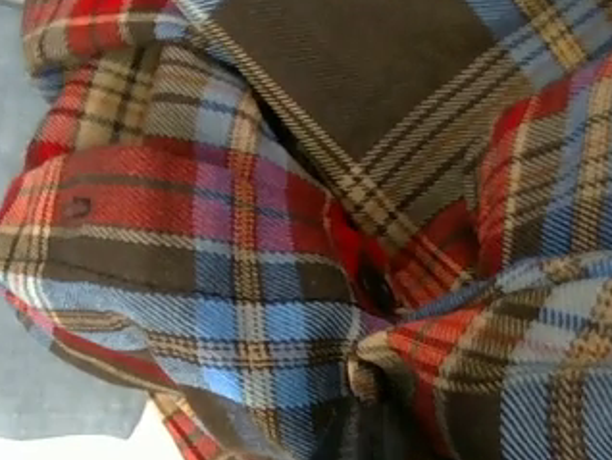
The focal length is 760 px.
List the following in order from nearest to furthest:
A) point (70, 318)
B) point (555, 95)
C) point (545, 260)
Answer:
1. point (545, 260)
2. point (555, 95)
3. point (70, 318)

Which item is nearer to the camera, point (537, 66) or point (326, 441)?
point (326, 441)

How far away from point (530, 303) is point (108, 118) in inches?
4.47

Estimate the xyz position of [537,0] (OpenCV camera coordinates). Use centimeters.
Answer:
(4.8, -4.7, 15.8)

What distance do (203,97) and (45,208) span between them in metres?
0.040

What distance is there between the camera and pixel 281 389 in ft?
0.457

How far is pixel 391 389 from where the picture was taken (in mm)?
130

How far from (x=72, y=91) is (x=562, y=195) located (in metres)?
0.124

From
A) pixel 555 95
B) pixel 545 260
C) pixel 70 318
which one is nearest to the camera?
pixel 545 260

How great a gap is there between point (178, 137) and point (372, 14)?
48mm

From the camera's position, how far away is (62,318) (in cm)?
16.1

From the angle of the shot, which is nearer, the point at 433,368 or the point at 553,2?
the point at 433,368

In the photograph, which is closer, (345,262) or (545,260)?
(545,260)

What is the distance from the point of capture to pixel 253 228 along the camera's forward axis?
14.9 cm

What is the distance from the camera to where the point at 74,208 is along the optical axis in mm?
156

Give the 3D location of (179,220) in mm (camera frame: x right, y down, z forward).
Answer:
(-24, -2, 147)

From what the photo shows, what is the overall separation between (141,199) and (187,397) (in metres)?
0.039

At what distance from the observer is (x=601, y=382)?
0.096 m

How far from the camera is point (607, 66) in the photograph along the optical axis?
13.0cm

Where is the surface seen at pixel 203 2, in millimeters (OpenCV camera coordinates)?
(-21, -47, 167)

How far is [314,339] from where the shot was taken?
0.142 metres

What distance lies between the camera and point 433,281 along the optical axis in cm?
16.3
